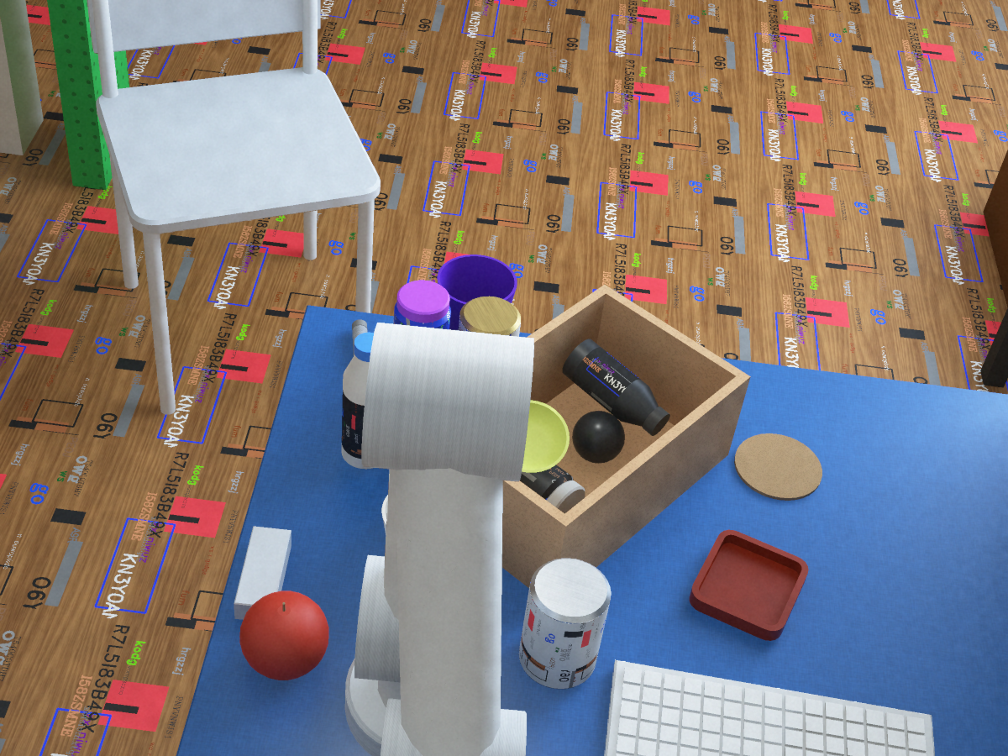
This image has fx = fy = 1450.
The estimated depth of the surface at column 17, row 345 from the camera is 285 centimetres.
The photo places the surface at column 767, row 321 at a depth of 311 centimetres.
Comparing the can at column 564, row 622 with the coaster at column 778, row 466, the object at greater depth is the coaster.
Between the tray at column 748, row 585 and the surface at column 81, row 687, the lens is nearest to the tray at column 748, row 585.
In this image, the depth of the bottle at column 614, row 387 is roughly 154 centimetres.
The actual distance between the tray at column 748, row 585 and the coaster at column 778, row 466 is close to 18 centimetres.
Of the surface at column 573, row 107 and the surface at column 424, row 672, the lower depth value goes to the surface at column 424, row 672.
